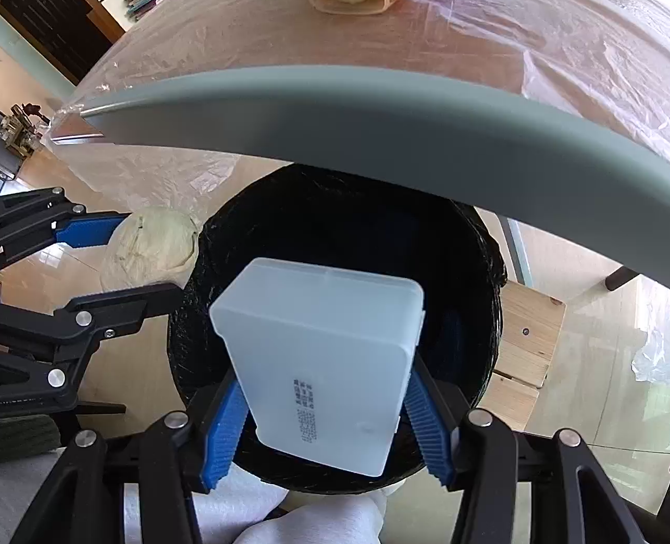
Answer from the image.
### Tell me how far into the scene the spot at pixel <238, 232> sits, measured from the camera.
251 mm

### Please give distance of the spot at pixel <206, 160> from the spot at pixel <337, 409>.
483 mm

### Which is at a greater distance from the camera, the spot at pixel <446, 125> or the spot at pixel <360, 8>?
the spot at pixel <360, 8>

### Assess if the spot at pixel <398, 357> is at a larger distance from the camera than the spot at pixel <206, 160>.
no

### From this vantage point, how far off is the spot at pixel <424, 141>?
73 mm

